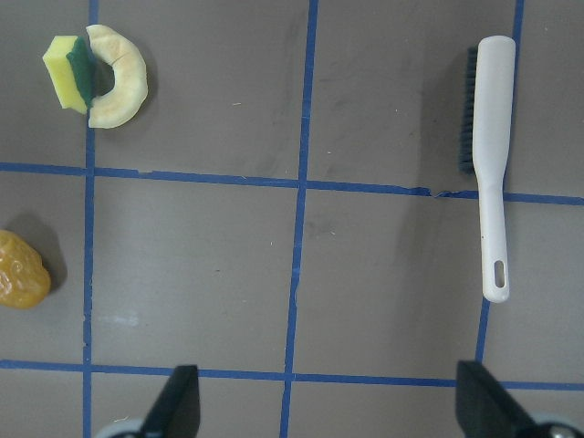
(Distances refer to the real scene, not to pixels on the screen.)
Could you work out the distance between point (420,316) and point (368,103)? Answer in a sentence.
The distance is about 26.4 cm.
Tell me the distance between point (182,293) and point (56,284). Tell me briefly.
~14.8 cm
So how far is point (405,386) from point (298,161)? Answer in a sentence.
That's roughly 31.0 cm.
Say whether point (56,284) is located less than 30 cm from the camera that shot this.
No.
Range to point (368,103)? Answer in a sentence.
It's roughly 48.7 cm from the lens.
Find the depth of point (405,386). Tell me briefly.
53.1 cm or so.
